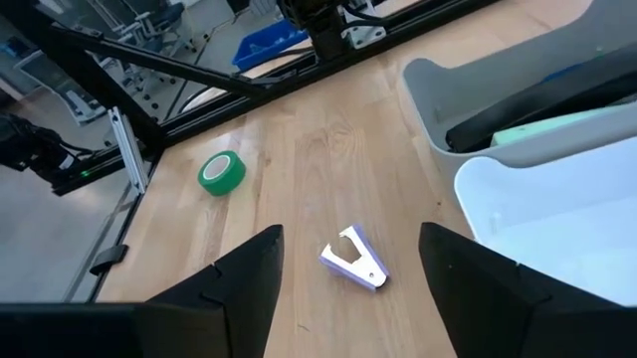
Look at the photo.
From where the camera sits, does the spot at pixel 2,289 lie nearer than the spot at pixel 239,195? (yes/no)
No
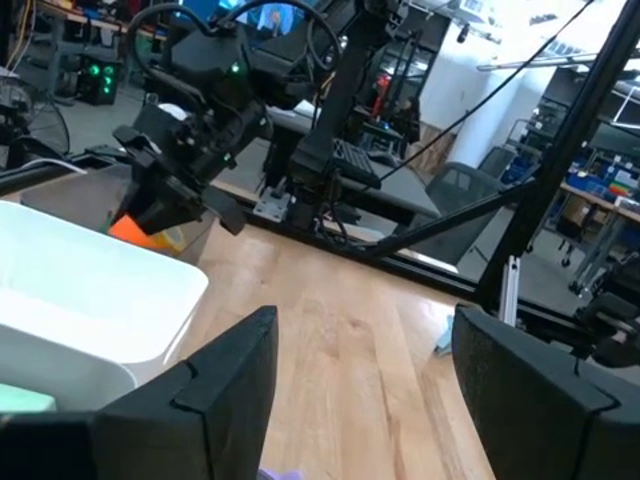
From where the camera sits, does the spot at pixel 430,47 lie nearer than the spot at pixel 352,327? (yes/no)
No
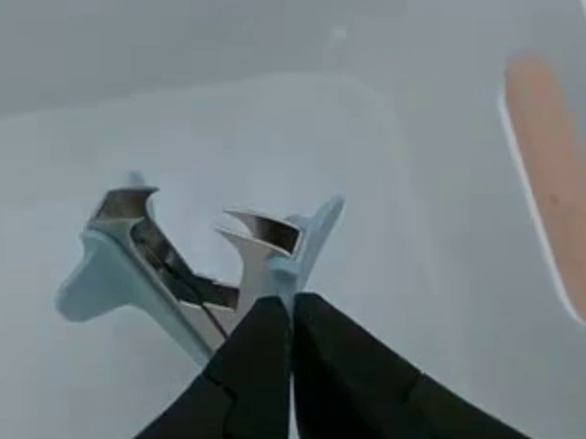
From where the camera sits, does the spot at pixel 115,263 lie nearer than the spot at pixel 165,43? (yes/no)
Yes
